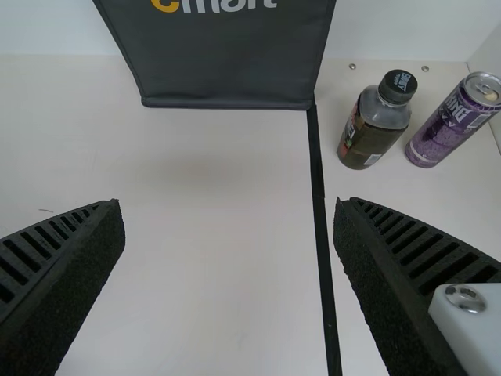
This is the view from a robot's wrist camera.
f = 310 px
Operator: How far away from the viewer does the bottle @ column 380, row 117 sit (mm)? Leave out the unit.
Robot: 382
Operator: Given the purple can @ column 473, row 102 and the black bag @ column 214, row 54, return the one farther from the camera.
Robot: black bag
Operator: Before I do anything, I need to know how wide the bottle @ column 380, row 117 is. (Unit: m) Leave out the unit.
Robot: 0.070
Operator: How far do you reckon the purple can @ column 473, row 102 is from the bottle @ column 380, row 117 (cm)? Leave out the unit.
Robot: 11.0
